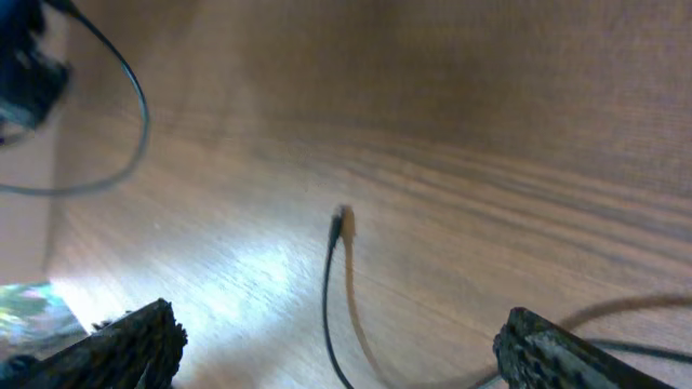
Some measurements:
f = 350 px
Could you tell me how far apart the surface at x=316, y=86 and the surface at x=670, y=335 really are? Reply in plain English. Roughly 281 millimetres.
The surface at x=588, y=102 is how far from the camera? Reply in plain English. Approximately 190 millimetres.
What is the distance between the camera and the surface at x=43, y=179? Reply in plain English. Its depth is about 745 millimetres.
Is the surface at x=670, y=335 further back in the scene than the surface at x=393, y=28? Yes or no? No
Need depth of the surface at x=54, y=202 from the camera. Reply in plain English. Roughly 754 millimetres.
At what distance from the camera does the surface at x=316, y=86 appear? Reply in plain English. Looks like 309 millimetres.
How far is the surface at x=43, y=179 to the surface at x=588, y=102? Reply in plain English. ~954 millimetres
